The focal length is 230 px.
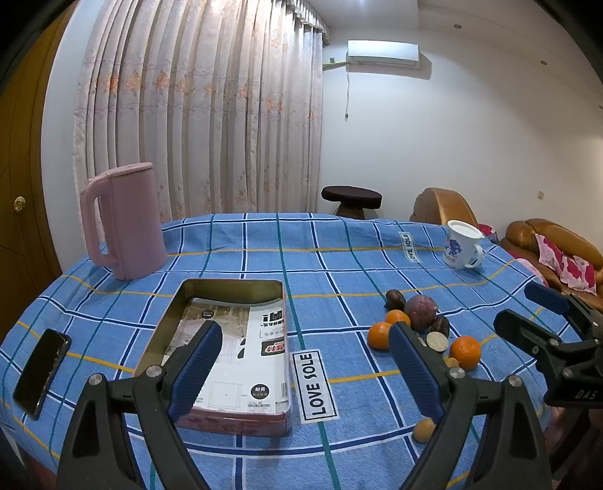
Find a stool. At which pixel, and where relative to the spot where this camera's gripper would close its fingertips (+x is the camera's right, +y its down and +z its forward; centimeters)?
(351,198), offset (45.4, -62.2, 200.6)

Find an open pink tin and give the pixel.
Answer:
(226,351)

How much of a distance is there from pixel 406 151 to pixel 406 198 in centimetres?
55.7

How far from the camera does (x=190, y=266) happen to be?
426 mm

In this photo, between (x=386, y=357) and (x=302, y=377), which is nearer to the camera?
(x=302, y=377)

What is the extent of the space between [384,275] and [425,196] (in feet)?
5.235

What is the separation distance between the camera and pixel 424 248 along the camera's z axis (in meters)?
0.540

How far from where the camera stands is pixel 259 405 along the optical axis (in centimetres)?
19.3

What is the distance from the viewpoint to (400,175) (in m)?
2.362

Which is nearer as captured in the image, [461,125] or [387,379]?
[387,379]

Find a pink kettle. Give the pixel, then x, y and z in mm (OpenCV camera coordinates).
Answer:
[121,222], at (-334, -68, 324)

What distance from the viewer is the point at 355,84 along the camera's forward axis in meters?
2.070

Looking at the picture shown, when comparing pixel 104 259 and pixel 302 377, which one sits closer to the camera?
pixel 302 377

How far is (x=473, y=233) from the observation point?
0.454 m

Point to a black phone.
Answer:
(42,369)

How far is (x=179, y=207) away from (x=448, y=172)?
2.587m

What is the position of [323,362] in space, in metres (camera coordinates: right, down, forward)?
(0.023, 0.119, 0.251)

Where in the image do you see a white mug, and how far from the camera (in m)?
(462, 249), 0.456 m

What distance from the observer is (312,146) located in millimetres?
2325

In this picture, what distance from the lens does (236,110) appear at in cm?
120.0

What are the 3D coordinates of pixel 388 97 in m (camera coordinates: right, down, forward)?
(0.955, -1.825, 2.001)

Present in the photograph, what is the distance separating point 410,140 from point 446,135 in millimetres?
429
